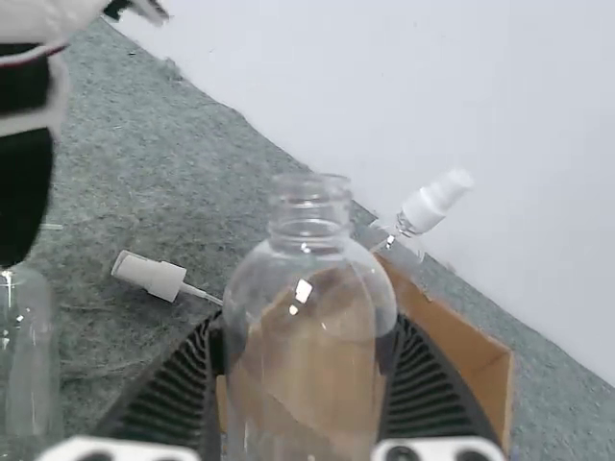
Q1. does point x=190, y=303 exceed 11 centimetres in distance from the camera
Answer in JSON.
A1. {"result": true}

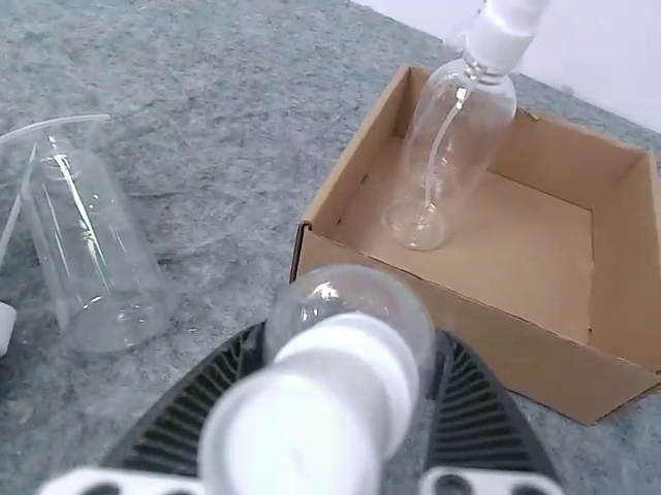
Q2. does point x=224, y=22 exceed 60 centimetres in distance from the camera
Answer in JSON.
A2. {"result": false}

